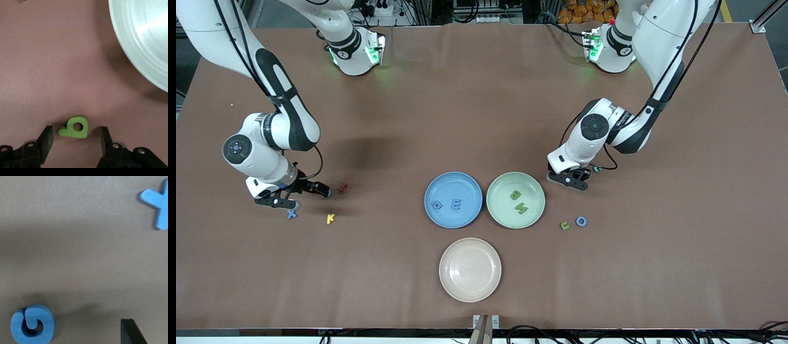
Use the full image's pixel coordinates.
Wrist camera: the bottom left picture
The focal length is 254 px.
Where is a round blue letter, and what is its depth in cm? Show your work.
Location: (31, 326)
Edges: (10, 326), (54, 326)
Size in pixels = 54 − 10 = 44 px
Actual size ≈ 3.1 cm
Distance from the camera = focal length × actual size / size in pixels = 254 × 3.1 / 44 = 17.9 cm
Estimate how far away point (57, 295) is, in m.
0.186
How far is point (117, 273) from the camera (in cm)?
18.5
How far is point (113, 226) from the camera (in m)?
0.182
